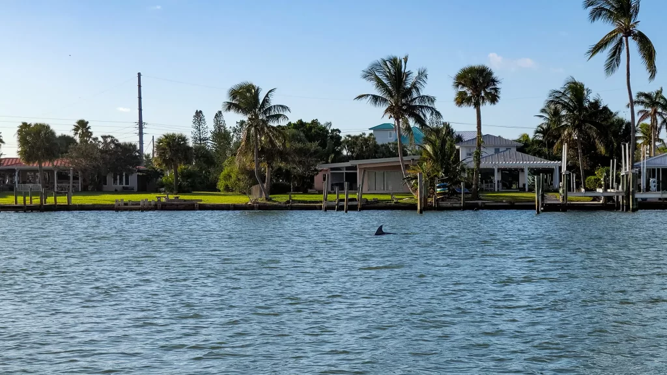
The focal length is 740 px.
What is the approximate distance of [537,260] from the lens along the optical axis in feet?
84.7

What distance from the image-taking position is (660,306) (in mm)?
16734

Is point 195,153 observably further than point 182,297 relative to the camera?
Yes

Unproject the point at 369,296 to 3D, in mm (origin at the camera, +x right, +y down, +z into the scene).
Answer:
(901, 2719, 18453)

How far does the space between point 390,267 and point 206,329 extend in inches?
407

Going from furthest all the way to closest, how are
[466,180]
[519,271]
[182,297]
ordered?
[466,180] → [519,271] → [182,297]

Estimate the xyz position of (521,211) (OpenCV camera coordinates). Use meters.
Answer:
(13.59, 1.77, 53.56)

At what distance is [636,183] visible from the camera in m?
50.8

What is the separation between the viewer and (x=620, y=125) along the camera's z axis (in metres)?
72.4

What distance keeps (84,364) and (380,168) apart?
56.2 metres

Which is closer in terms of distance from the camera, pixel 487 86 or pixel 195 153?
pixel 487 86

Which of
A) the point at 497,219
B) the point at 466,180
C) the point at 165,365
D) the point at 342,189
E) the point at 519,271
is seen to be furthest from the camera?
the point at 342,189

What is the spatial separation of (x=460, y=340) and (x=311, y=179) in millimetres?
61714

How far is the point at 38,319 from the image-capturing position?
51.2 feet

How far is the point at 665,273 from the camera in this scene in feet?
72.7

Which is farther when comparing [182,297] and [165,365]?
[182,297]

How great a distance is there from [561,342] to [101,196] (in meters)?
59.6

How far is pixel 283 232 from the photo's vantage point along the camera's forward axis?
38.3m

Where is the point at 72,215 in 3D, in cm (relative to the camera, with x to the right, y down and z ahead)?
(-1870, 203, 5306)

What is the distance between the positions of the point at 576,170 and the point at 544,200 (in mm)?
16440

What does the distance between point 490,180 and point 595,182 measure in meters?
18.9

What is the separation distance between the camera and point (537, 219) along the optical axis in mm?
45812

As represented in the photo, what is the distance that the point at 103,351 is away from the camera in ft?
42.5
